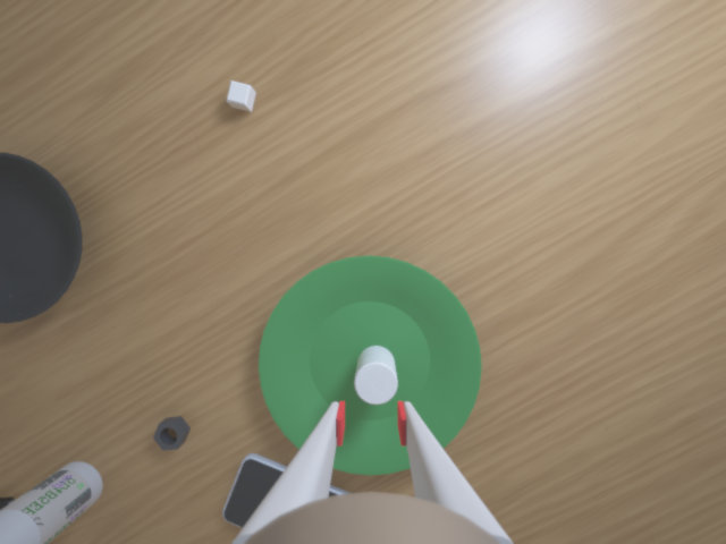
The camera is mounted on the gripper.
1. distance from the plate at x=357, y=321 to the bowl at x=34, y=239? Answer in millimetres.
311 millimetres.
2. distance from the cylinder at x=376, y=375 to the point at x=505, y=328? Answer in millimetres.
135 millimetres.
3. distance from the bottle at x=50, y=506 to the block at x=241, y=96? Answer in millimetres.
379 millimetres.
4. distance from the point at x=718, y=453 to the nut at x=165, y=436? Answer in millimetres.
510 millimetres.
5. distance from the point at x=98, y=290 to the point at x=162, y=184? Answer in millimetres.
119 millimetres.
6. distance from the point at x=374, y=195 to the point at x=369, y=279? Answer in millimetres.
77 millimetres.
